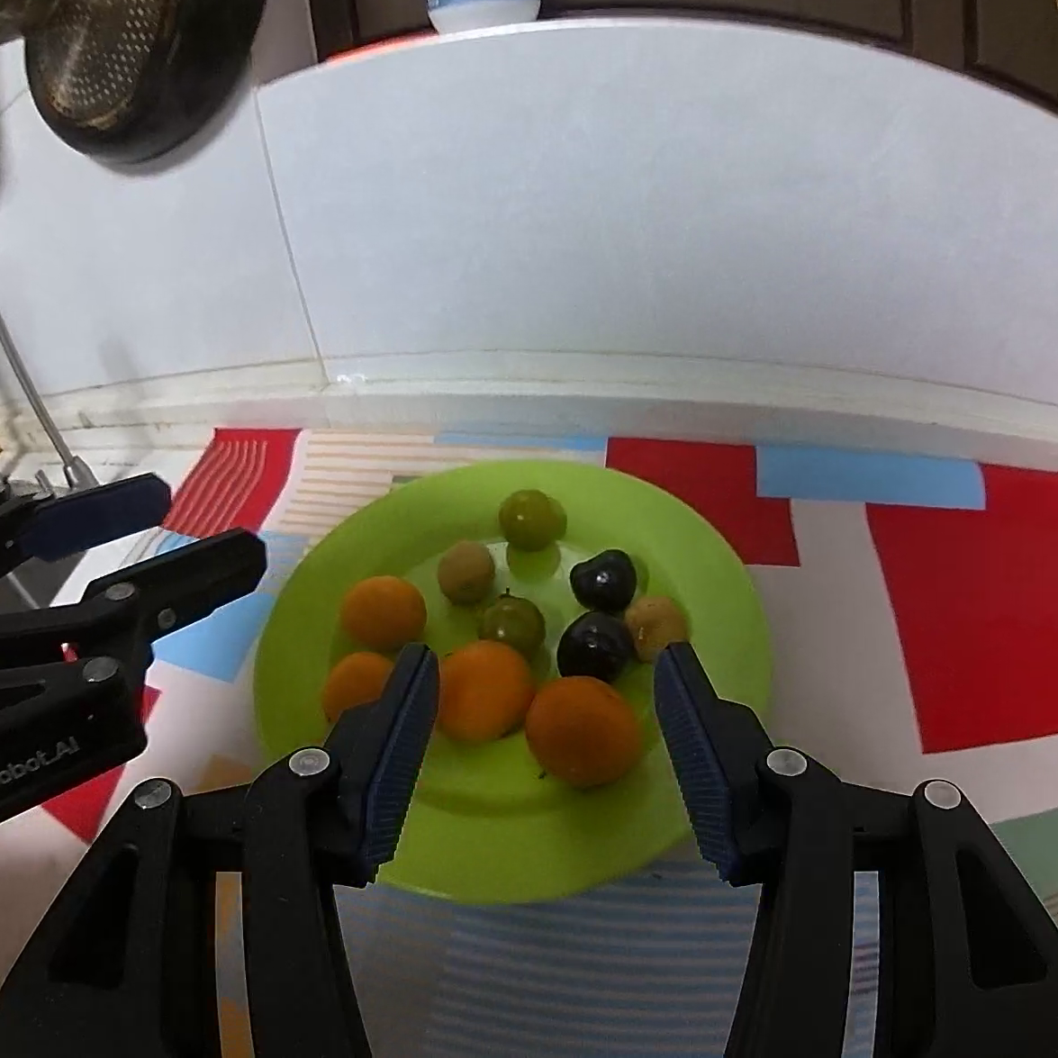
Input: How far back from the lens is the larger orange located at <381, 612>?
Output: Approximately 22.4 cm
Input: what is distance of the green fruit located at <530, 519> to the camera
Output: Approximately 26.6 cm
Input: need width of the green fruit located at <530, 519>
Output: Approximately 3.1 cm
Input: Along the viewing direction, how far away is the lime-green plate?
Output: Approximately 17.0 cm
